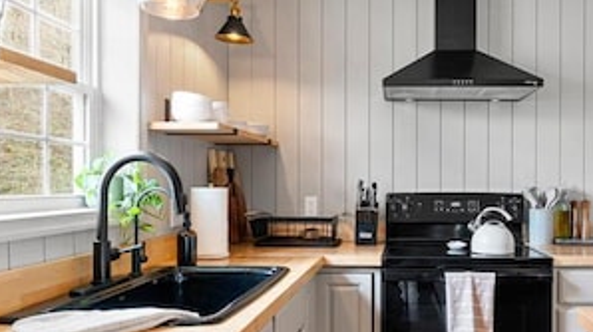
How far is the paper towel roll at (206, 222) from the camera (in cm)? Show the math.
Endpoints: (208, 186), (209, 260)
True span ≈ 31.9 cm
Span in pixels = √((209 - 208)² + (260 - 186)²) = 74 px
Focal length ≈ 580 px
Depth = focal length × true span / span in pixels = 580 × 31.9 / 74 = 250.0 cm
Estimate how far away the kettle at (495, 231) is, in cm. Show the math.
Endpoints: (492, 206), (492, 256)
True span ≈ 23.4 cm
Span in pixels = 256 - 206 = 50 px
Depth = focal length × true span / span in pixels = 580 × 23.4 / 50 = 271.4 cm
